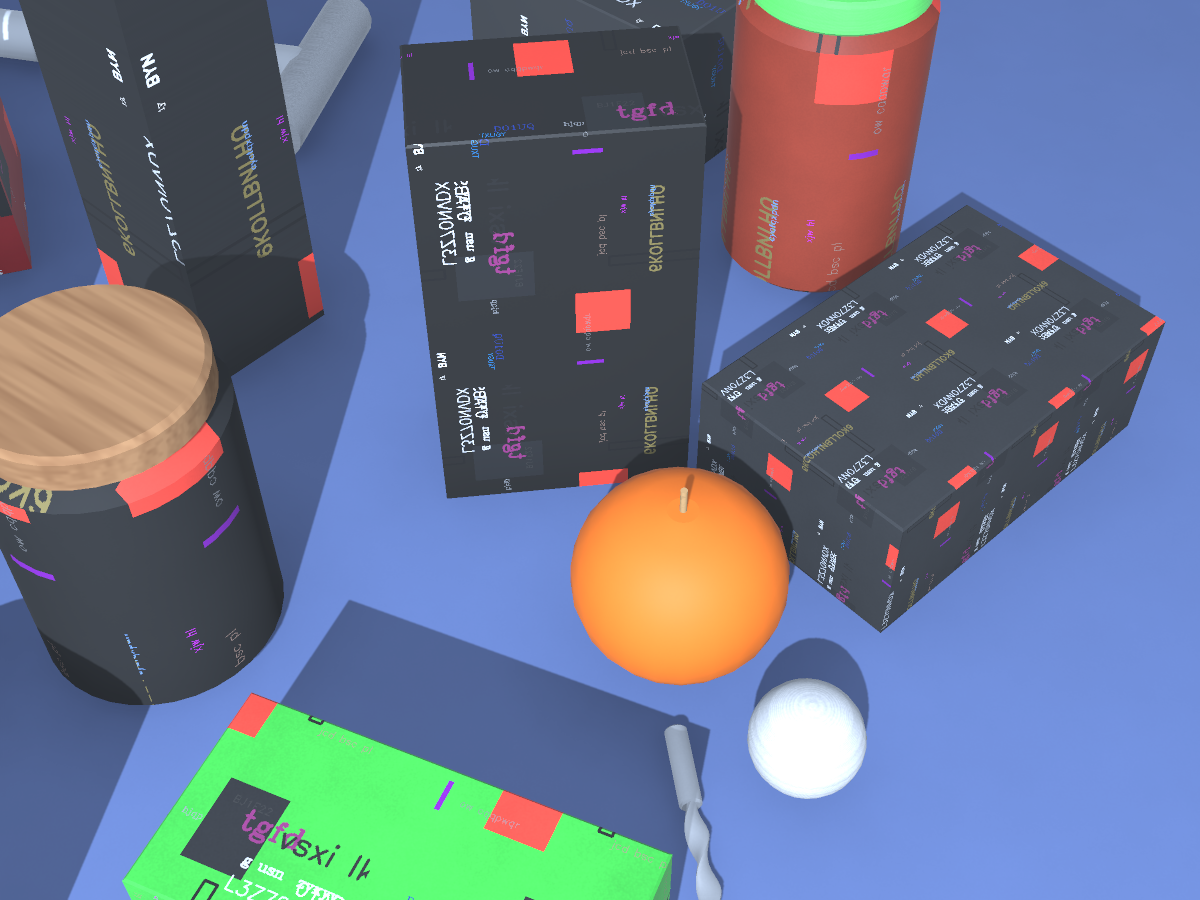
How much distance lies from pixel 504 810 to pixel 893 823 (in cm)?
15.1

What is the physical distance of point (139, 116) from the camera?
1.837 ft

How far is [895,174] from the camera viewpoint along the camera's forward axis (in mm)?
656

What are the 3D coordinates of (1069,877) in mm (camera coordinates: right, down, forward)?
(154, 140, 505)

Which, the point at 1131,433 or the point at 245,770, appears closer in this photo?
the point at 245,770

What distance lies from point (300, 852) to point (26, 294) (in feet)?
1.216

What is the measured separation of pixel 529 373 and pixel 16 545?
0.188 m

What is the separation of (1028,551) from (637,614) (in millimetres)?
177

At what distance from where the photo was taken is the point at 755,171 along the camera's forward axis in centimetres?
65.8

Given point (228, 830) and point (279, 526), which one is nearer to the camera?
point (228, 830)

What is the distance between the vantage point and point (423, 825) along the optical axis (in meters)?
0.436

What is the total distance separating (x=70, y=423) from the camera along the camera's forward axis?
46.5 cm

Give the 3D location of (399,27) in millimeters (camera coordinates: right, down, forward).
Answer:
(-110, -232, 847)

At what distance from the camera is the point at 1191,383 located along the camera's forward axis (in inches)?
25.93

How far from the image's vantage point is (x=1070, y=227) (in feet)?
2.392

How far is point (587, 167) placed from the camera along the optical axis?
50.3 centimetres

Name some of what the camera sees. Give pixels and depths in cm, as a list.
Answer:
- jar [131, 496]: 47.0 cm
